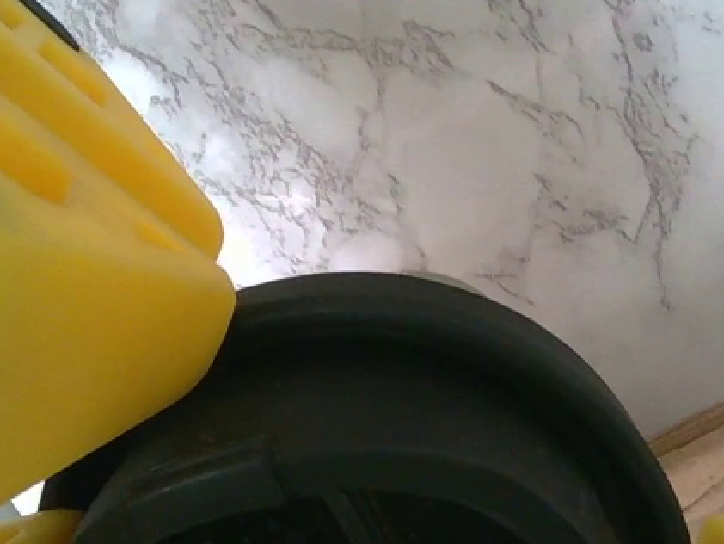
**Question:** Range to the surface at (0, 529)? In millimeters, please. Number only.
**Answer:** 85

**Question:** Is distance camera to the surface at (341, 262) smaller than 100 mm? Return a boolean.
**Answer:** false

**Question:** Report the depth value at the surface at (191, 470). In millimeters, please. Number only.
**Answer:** 66

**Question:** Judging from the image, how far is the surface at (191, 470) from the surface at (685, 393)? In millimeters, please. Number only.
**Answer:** 165

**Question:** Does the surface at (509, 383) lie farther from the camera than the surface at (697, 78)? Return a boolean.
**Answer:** false

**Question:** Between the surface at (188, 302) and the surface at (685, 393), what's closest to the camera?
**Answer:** surface at (188, 302)

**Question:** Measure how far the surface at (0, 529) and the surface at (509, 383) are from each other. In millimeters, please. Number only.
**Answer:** 66

